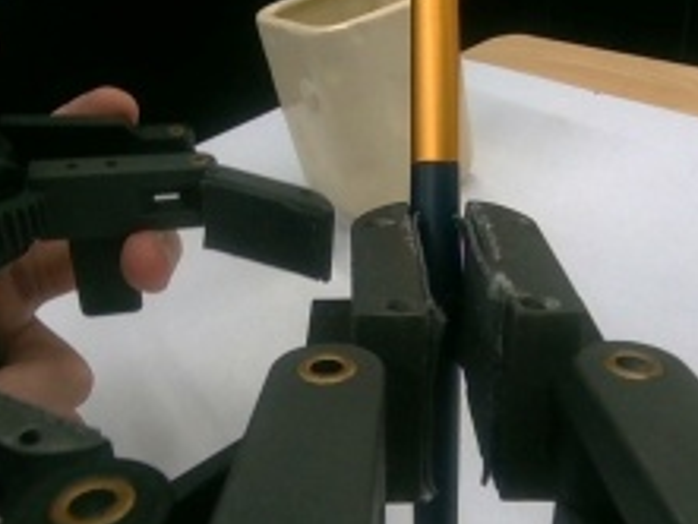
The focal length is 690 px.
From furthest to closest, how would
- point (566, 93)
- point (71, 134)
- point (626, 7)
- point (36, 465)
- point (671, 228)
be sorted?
point (626, 7), point (566, 93), point (671, 228), point (71, 134), point (36, 465)

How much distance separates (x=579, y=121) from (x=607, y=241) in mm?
129

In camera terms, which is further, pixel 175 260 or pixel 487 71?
pixel 487 71

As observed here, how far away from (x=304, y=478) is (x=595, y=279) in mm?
260

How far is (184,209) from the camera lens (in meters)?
0.189

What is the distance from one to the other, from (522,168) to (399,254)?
1.008ft

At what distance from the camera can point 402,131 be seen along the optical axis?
33.9 centimetres

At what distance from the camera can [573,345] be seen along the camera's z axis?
7.8cm

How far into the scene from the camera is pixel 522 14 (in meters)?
1.324

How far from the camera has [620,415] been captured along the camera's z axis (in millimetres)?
65

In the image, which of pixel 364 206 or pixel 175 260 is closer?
pixel 175 260

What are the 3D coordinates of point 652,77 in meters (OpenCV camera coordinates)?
(0.220, -0.134, 0.489)

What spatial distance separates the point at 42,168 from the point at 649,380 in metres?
0.160

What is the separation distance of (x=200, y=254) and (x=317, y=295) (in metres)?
0.090

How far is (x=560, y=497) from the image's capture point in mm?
79

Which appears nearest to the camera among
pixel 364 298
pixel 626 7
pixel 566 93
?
pixel 364 298

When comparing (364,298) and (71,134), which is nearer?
(364,298)

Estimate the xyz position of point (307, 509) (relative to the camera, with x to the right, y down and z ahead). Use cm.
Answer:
(-0.3, 2.0, 5.5)

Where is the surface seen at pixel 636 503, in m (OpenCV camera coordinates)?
(0.025, 0.021, 0.058)

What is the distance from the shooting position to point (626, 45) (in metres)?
1.364

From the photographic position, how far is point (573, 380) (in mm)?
74

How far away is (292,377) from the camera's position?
73 millimetres

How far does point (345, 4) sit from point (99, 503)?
354 mm
